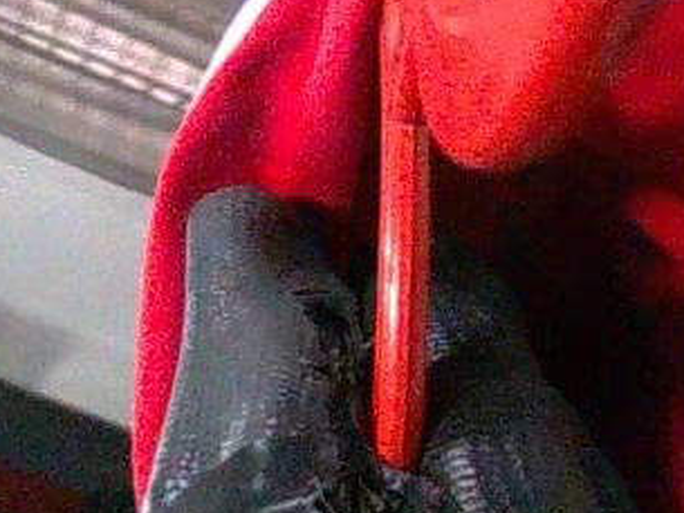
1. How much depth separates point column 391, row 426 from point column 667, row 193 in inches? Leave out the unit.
1.1
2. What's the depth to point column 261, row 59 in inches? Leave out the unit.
3.7
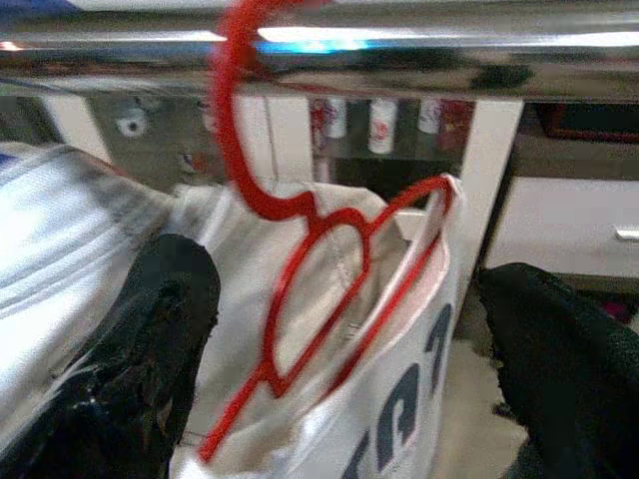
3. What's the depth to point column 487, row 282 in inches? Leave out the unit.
3.9
